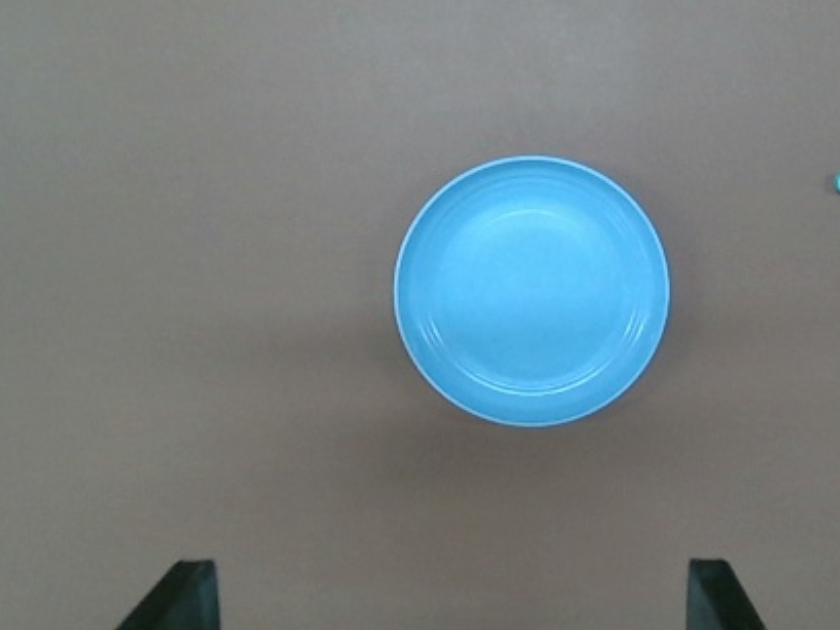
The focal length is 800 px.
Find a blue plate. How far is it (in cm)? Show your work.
Pixel: (532, 267)
Endpoints: (395, 291), (668, 291)
Size in the image = 668 - 395 = 273 px
Actual size ~ 19.6 cm
Depth = focal length * actual size / size in the image = 800 * 19.6 / 273 = 57.4 cm
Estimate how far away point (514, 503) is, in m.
0.620
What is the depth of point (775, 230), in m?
0.587
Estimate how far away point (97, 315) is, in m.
0.602
